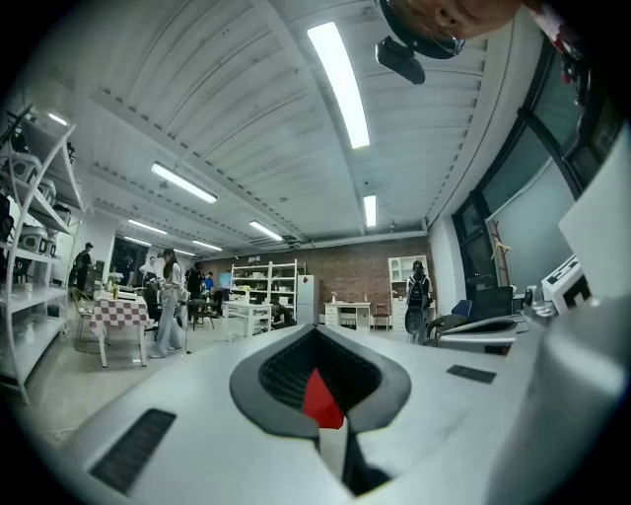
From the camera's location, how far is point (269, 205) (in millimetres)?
3253

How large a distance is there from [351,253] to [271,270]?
2606 millimetres

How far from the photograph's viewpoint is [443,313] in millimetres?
2871

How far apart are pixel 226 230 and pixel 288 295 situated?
9.346ft

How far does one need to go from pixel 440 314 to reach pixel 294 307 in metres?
4.003

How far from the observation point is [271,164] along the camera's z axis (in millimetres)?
2090

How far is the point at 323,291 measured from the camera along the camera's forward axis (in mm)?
4539

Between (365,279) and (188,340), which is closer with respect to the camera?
(188,340)

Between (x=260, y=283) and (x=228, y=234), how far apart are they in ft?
6.467

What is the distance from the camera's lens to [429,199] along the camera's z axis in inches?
110.19

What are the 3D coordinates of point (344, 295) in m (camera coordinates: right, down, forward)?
(0.907, 1.296, 4.283)

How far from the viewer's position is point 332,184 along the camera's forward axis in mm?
2602

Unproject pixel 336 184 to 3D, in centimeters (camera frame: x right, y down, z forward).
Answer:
(41.6, -123.3, 258.7)

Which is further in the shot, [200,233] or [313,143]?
[200,233]

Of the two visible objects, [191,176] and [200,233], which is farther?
[200,233]

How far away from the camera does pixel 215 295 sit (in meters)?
4.604

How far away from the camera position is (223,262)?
5.548 m
